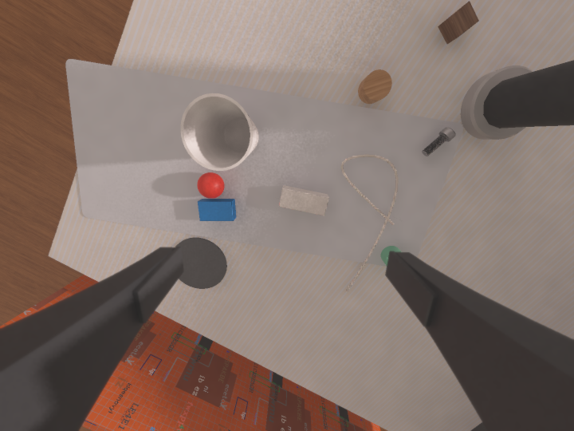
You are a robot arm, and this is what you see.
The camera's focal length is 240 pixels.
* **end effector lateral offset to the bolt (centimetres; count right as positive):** +22
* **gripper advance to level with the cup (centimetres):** 26
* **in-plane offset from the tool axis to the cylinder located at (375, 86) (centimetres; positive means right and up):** +12, +12
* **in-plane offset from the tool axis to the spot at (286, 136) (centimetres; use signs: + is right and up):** +0, +6
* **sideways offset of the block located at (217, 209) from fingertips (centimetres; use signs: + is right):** -11
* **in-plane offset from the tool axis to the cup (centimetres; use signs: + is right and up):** -9, +6
